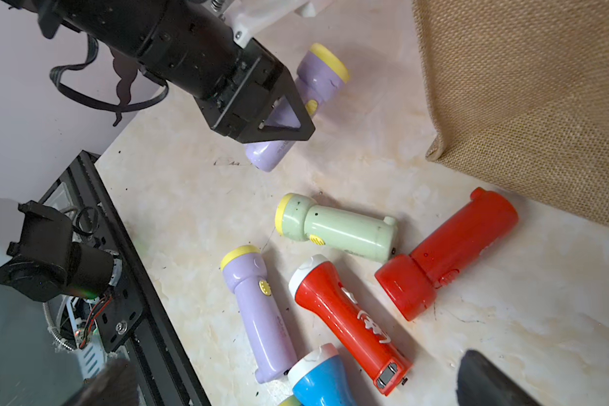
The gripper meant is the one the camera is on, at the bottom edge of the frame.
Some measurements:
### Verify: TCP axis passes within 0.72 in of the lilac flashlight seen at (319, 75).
Nope

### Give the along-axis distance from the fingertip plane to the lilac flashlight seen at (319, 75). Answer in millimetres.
244 mm

